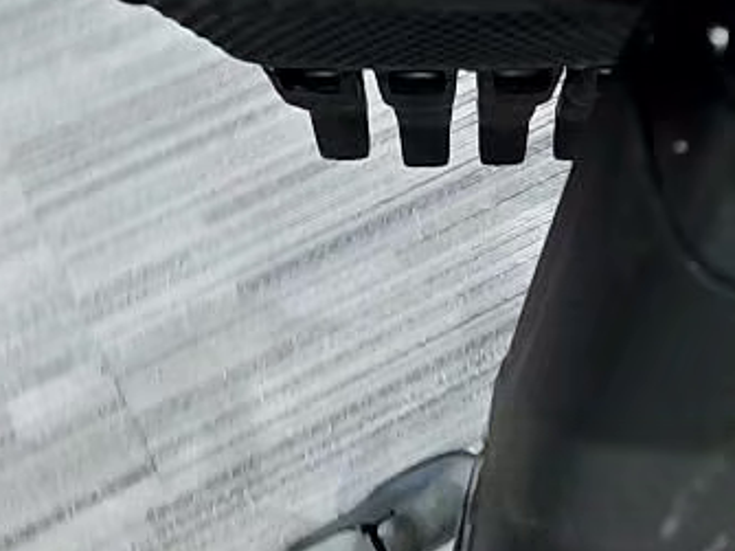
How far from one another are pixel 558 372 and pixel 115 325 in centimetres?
60.8

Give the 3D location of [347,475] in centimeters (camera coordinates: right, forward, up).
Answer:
(-1.4, 59.1, -17.2)

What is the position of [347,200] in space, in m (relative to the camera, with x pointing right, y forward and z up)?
(-0.016, 0.623, 0.069)

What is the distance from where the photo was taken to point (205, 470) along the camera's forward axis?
1.981 ft

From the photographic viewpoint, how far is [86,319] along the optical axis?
2.070 feet

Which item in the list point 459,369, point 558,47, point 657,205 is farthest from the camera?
point 459,369

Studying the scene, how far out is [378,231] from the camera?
61.6 cm

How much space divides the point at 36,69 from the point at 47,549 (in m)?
0.424

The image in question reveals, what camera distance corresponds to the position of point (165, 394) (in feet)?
2.020

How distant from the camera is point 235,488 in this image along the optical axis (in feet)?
1.967

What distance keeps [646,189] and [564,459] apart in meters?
0.030

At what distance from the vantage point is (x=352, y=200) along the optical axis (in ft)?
2.042

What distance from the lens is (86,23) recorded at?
2.198 ft

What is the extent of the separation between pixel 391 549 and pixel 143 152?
413mm

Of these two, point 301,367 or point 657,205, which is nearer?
point 657,205

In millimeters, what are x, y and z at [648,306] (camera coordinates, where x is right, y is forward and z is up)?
(26, 59, -3)

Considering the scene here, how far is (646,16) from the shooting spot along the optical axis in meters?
0.063

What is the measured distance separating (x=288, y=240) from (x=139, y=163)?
0.154 meters

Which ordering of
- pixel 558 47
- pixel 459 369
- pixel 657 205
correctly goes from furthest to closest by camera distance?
pixel 459 369 → pixel 558 47 → pixel 657 205

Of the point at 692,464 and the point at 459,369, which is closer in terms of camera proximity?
the point at 692,464

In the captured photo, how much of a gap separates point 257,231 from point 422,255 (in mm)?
151

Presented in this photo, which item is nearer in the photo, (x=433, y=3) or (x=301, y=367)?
(x=433, y=3)

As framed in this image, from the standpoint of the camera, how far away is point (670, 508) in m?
0.064
